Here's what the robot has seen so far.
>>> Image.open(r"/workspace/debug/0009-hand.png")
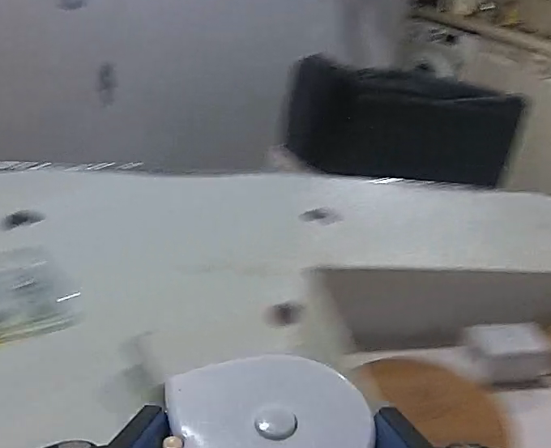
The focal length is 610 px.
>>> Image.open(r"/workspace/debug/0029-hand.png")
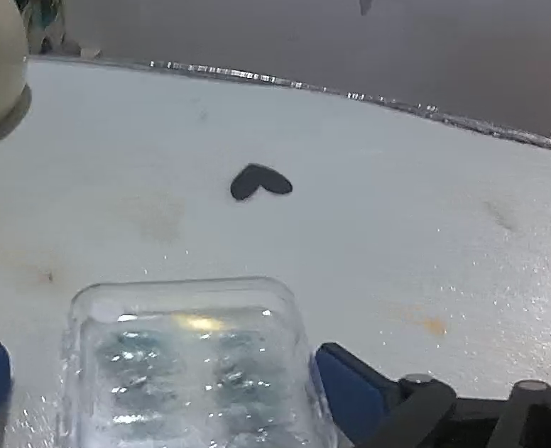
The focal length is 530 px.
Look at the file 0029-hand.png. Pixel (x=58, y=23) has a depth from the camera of 88.5 cm.
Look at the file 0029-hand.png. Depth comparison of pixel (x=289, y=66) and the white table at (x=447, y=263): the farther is pixel (x=289, y=66).
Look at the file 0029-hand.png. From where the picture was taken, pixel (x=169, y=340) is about 16.3 cm away.
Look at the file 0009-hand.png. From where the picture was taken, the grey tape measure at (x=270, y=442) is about 12.5 cm away.
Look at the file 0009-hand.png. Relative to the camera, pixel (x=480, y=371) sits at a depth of 33.3 cm.
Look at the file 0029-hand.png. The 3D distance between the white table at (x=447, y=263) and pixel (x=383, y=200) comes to 4.5 cm.
